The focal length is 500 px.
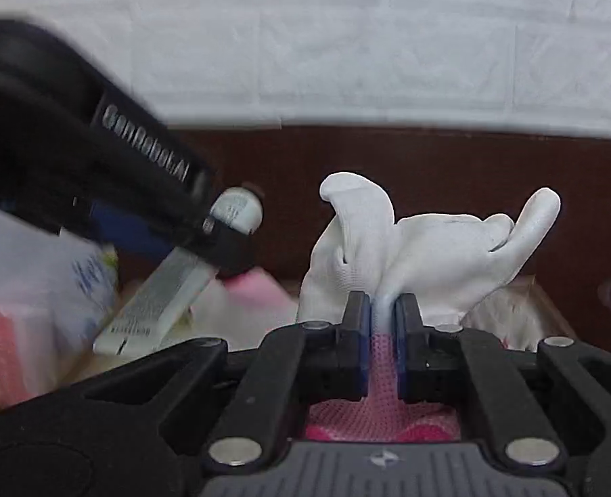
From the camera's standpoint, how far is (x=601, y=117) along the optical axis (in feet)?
1.07

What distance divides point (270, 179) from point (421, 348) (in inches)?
9.51

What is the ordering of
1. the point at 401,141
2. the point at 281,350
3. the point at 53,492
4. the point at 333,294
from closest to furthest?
1. the point at 53,492
2. the point at 281,350
3. the point at 333,294
4. the point at 401,141

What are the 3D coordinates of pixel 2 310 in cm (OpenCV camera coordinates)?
(-26.1, 5.9, 37.2)

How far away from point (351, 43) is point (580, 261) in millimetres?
225

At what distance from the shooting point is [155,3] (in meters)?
0.33

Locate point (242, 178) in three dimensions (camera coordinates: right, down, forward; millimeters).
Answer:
(-42, -45, 326)

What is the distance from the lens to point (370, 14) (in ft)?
1.04

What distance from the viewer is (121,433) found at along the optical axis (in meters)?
0.06

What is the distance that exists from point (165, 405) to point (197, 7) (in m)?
0.32

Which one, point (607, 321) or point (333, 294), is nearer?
point (333, 294)

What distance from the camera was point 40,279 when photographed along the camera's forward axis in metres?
0.36

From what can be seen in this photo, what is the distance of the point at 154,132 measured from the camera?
0.12 meters

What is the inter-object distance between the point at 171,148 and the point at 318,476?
0.09m

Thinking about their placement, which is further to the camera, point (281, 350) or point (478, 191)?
point (478, 191)

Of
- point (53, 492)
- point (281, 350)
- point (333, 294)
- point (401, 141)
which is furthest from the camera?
point (401, 141)

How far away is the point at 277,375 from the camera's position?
7.9cm

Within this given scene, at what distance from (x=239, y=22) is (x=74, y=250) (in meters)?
0.20

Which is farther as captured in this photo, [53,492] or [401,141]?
[401,141]

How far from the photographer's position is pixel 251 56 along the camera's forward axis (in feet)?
1.09

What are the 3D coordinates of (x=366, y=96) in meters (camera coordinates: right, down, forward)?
(0.041, -0.105, 0.336)

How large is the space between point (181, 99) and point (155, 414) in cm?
31.3

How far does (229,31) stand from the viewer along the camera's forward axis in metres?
0.33
